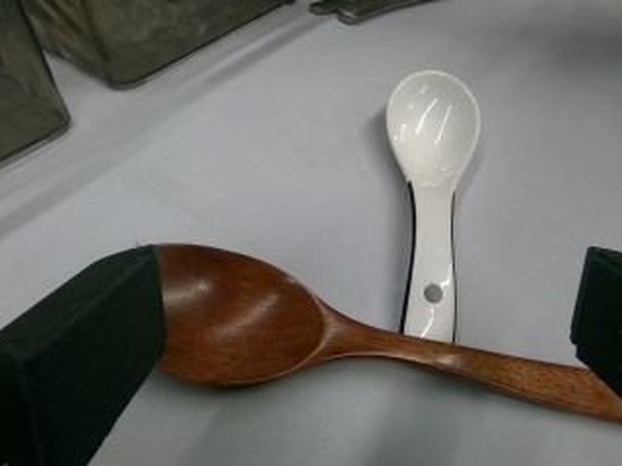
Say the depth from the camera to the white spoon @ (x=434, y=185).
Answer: Approximately 165 millimetres.
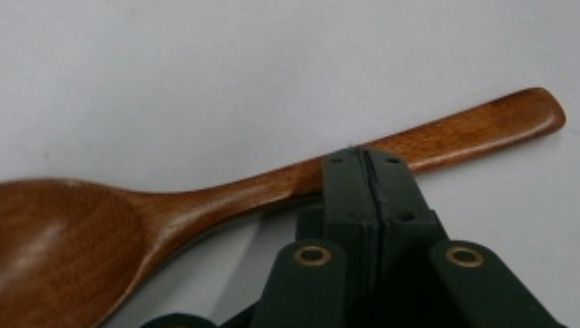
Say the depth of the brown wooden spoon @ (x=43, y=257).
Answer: Approximately 83 millimetres.
